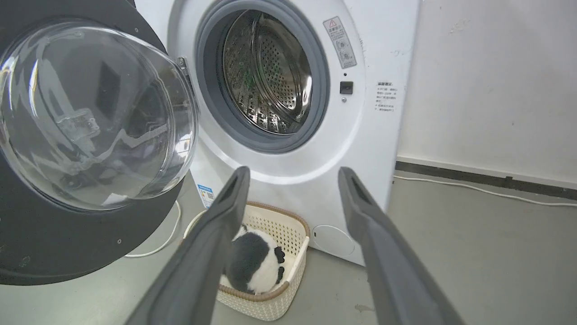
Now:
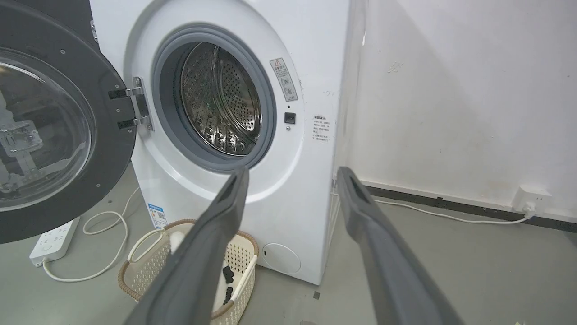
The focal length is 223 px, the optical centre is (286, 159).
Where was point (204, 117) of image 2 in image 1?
[245, 97]
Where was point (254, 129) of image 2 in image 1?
[295, 107]
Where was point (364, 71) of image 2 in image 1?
[421, 32]
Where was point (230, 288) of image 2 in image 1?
[281, 268]
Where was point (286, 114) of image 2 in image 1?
[342, 84]
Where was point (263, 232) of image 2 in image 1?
[314, 213]
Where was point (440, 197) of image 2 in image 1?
[509, 177]
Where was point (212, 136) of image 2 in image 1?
[254, 116]
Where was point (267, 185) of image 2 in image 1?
[318, 164]
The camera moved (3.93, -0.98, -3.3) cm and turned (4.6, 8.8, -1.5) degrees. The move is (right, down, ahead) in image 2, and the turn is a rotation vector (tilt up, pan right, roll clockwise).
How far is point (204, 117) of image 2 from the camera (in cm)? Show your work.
Match in image 1: (245, 97)
Lens distortion: small
Without the rotation = (245, 97) rotated by (-4.6, -8.8, 1.5) degrees = (211, 112)
Disparity in x = 211 − 204 = 7 px, too small to triangulate
Depth by eye ≈ 74.7 cm
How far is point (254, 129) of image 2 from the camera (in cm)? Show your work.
Match in image 1: (295, 107)
Lens distortion: small
Without the rotation = (295, 107) rotated by (-4.6, -8.8, 1.5) degrees = (262, 125)
Disparity in x = 262 − 254 = 8 px, too small to triangulate
Depth by eye ≈ 91.8 cm
